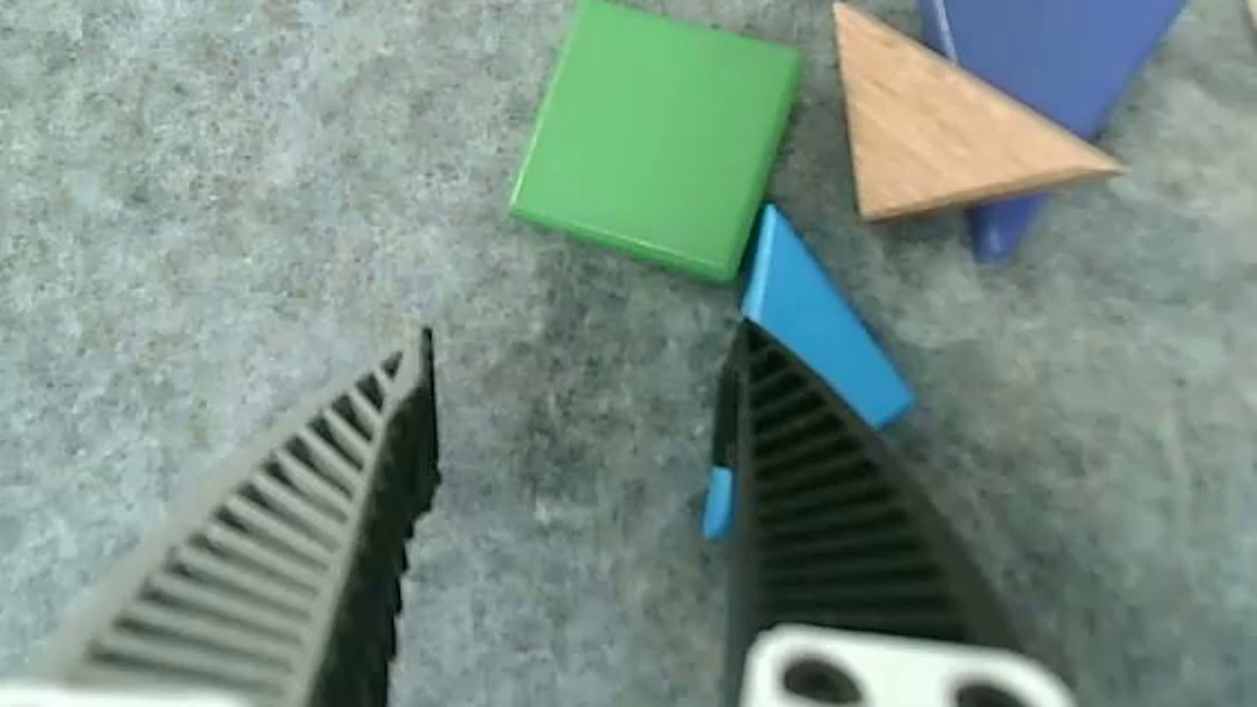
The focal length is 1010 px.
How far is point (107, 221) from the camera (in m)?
0.149
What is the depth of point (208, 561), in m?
0.088
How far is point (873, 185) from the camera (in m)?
0.133
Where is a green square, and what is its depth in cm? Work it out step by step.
Position in the image: (661, 121)
Edges: (547, 98), (769, 170)
Size in pixels = sqrt((769 - 547)^2 + (170 - 98)^2) = 233 px
Real size: about 3.1 cm
Distance = focal length * real size / size in pixels = 1010 * 3.1 / 233 = 13.4 cm
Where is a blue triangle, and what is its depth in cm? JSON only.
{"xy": [1051, 16], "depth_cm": 13.5}
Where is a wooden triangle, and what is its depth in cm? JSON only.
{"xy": [942, 138], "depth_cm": 12.7}
